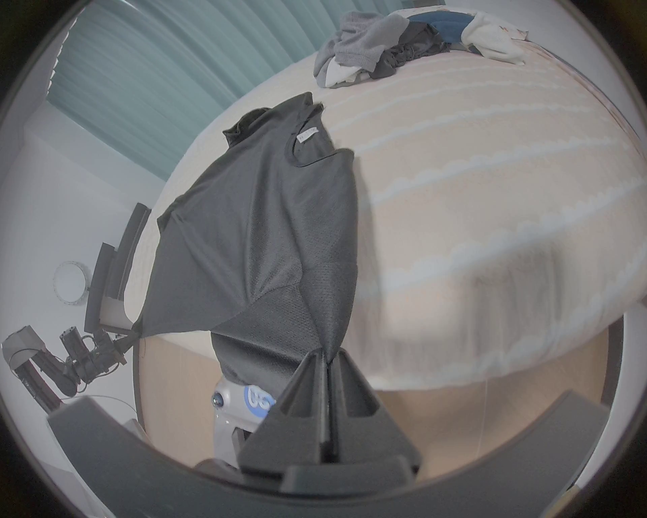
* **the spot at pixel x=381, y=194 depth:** 14.5 centimetres.
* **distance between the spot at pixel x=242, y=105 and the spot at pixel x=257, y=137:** 69.5 centimetres.
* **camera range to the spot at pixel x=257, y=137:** 29.6 centimetres.
